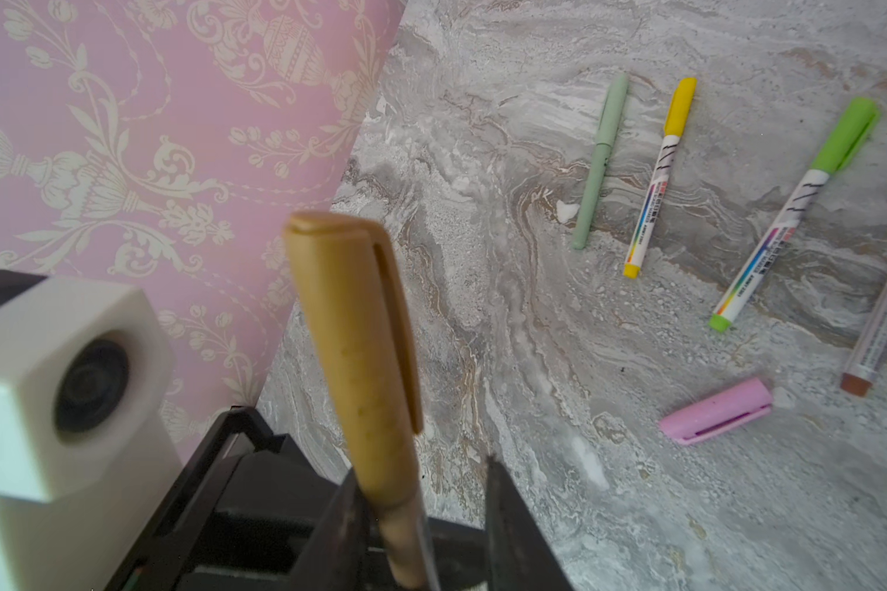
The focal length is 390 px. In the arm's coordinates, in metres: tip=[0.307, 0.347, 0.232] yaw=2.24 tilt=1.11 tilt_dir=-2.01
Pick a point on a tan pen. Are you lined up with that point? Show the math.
Tan pen: at (376, 399)
Going straight down, the gripper lands at: (660, 474)
Gap right in the picture ≈ 0.020 m (as if seen from straight overhead; perspective puts the point's pixel left of the landing spot)
Gap up in the picture ≈ 0.012 m
Picture right, in the arm's axes = (cos(yaw), sin(yaw)) = (cos(2.24), sin(2.24)) = (-0.620, 0.784)
Picture up, in the arm's axes = (-sin(yaw), cos(yaw)) = (-0.784, -0.620)
Move = gap right · picture right + gap up · picture up = 0.020 · (-0.620, 0.784) + 0.012 · (-0.784, -0.620) = (-0.022, 0.008) m
New position = tip + move = (0.307, 0.347) + (-0.022, 0.008) = (0.285, 0.355) m
Length of the move = √((-0.022)² + 0.008²) = 0.023 m
Lined up (within 0.02 m)? 0.023 ≥ 0.02, so no
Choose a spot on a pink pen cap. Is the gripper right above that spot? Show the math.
Pink pen cap: at (711, 417)
Going straight down, the gripper lands at: (660, 474)
Gap right in the picture ≈ 0.036 m
Gap up in the picture ≈ 0.026 m
Picture right, in the arm's axes = (cos(yaw), sin(yaw)) = (cos(2.24), sin(2.24)) = (-0.620, 0.784)
Picture up, in the arm's axes = (-sin(yaw), cos(yaw)) = (-0.784, -0.620)
Move = gap right · picture right + gap up · picture up = 0.036 · (-0.620, 0.784) + 0.026 · (-0.784, -0.620) = (-0.043, 0.012) m
New position = tip + move = (0.307, 0.347) + (-0.043, 0.012) = (0.264, 0.359) m
Length of the move = √((-0.043)² + 0.012²) = 0.045 m
Lined up (within 0.02 m)? 0.045 ≥ 0.02, so no
